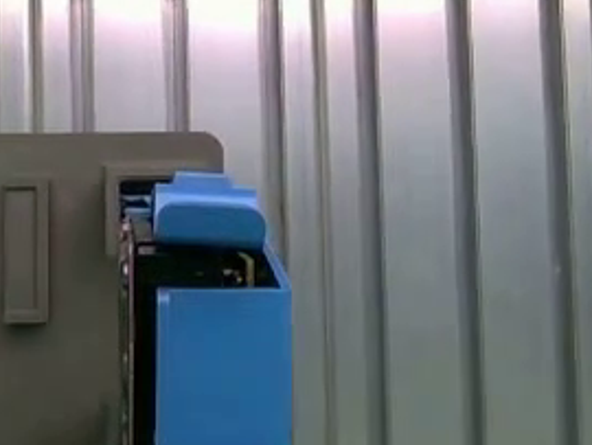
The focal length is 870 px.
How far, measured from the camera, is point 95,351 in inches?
13.73

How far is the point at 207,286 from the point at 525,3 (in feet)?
0.960

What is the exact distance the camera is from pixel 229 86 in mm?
361

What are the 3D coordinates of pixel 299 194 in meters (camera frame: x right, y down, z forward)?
(0.001, -0.012, 0.369)

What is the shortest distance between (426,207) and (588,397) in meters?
0.104

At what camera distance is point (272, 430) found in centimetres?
12.5

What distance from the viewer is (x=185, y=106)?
14.16 inches

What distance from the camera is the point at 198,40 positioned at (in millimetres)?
357

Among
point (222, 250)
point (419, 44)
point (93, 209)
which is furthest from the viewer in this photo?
point (419, 44)

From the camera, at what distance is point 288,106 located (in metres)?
0.366

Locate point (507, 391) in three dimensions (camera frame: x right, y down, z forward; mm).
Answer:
(85, 69, 392)

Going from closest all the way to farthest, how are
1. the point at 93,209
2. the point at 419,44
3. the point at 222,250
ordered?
the point at 222,250 → the point at 93,209 → the point at 419,44

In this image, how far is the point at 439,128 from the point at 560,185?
0.185ft

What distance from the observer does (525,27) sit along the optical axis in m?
0.383

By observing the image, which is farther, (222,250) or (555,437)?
(555,437)

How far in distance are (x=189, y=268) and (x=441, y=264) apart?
0.261 m

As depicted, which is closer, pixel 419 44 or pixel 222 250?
pixel 222 250

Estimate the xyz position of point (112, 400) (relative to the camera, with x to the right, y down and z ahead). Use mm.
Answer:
(-74, 72, 352)

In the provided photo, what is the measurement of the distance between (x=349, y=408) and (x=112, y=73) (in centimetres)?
17.1

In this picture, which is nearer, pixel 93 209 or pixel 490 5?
pixel 93 209

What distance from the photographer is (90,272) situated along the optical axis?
346mm

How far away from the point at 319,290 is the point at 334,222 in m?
0.029

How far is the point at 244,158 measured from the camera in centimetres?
36.4
